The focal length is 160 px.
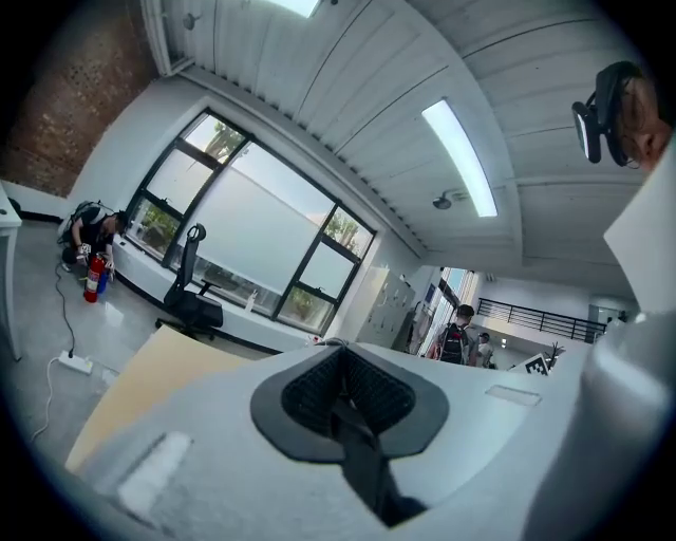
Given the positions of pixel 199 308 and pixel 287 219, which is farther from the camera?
pixel 287 219

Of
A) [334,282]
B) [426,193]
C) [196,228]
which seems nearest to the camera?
[196,228]

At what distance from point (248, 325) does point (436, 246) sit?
3362 millimetres

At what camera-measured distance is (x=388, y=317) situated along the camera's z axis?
2.241 m

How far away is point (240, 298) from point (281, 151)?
2.109 meters

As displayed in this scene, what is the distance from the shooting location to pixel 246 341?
5.635ft

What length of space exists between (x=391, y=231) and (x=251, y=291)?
2.429m

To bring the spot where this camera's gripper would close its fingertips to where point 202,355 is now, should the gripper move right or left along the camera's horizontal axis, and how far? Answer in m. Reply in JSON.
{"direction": "left", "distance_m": 0.525}

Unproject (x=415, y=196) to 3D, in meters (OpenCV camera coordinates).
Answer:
(1.034, -0.974, 1.955)

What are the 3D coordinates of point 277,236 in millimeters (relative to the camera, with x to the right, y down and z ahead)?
(-870, -429, 2101)

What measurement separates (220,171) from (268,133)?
0.791 meters

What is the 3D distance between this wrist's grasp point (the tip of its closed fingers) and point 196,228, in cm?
162.0

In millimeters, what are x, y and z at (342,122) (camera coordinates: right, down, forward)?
(30, -1599, 1393)

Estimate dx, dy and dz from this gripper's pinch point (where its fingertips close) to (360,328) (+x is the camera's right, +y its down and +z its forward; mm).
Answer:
(265, 755, 1903)

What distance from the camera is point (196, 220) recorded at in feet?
5.155

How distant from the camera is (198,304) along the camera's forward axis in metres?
1.114

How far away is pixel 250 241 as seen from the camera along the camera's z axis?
6.374 feet

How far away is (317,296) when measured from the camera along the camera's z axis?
8.096 feet

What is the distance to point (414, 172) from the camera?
1620 mm

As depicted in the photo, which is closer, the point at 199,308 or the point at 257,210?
the point at 199,308

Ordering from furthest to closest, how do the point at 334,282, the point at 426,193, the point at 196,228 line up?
1. the point at 334,282
2. the point at 426,193
3. the point at 196,228

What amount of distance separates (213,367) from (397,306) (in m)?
2.340

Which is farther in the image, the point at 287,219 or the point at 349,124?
the point at 287,219

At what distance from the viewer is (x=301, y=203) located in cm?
220.7

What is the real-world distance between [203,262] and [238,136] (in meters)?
1.796

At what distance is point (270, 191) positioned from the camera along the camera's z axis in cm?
198.1

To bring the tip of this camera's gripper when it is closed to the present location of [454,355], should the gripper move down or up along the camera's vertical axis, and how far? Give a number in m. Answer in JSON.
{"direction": "down", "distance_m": 0.861}
